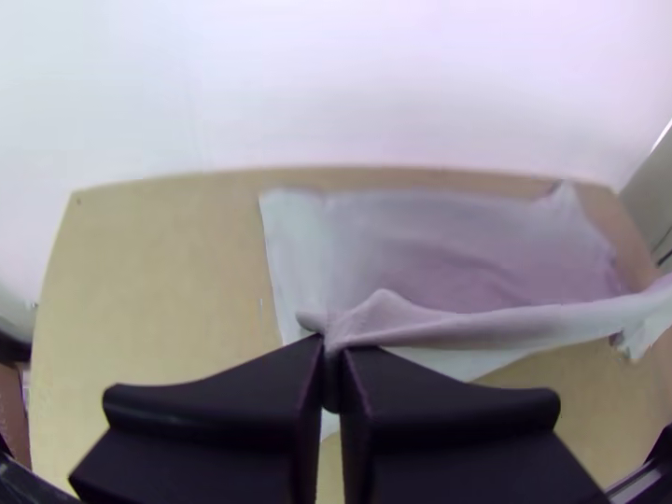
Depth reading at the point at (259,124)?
0.391 m

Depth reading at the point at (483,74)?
0.382 m

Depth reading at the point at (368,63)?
0.349 m

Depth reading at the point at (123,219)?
0.359 m

